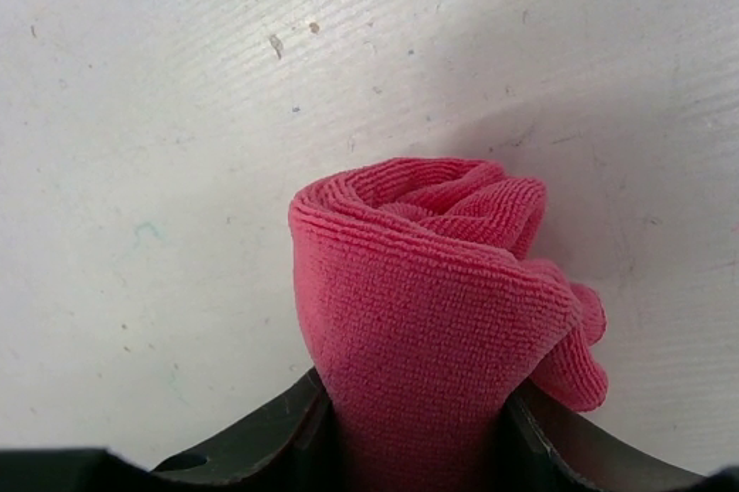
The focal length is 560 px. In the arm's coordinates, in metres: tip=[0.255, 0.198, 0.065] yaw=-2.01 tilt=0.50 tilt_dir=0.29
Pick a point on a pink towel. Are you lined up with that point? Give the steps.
Pink towel: at (427, 311)
Spot straight below the gripper: (475, 269)
Offset right in the picture ~ 0.015 m, after correcting for the viewing angle (in raw pixels, the point is left of the landing spot)
Offset up in the picture ~ 0.038 m, after correcting for the viewing angle (in raw pixels, the point is below the landing spot)
Picture right, in the arm's axes = (cos(yaw), sin(yaw)) = (cos(-2.01), sin(-2.01)) = (-0.425, -0.905)
Picture up, in the arm's axes = (-sin(yaw), cos(yaw)) = (0.905, -0.425)
Move = offset right * picture right + offset up * picture up = 0.015 * (-0.425, -0.905) + 0.038 * (0.905, -0.425) = (0.028, -0.030) m
Goal = tip + move = (0.255, 0.198) + (0.028, -0.030) = (0.283, 0.168) m
Distance to move = sqrt(0.028**2 + (-0.030)**2) = 0.041 m
Lined up (within 0.02 m)? 0.041 >= 0.02, so no
